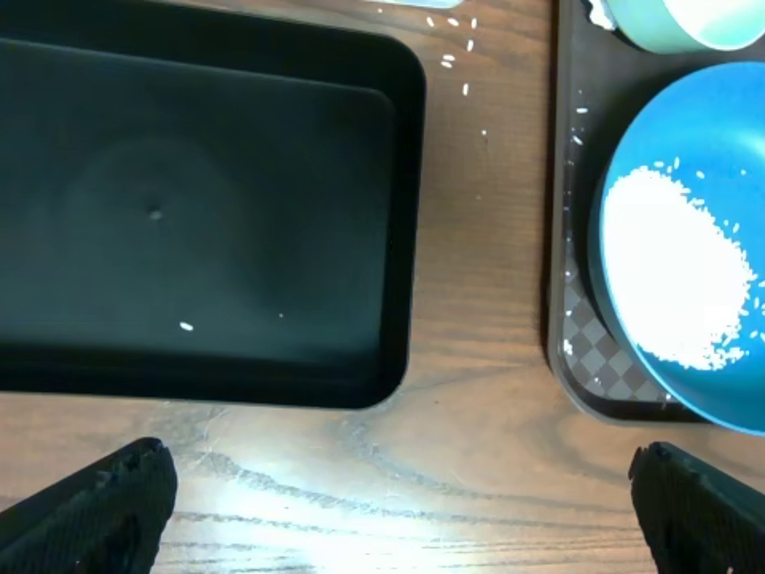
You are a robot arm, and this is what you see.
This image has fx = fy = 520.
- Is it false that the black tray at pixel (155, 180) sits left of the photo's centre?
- No
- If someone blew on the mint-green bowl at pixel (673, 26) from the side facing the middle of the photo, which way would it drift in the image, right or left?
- Right
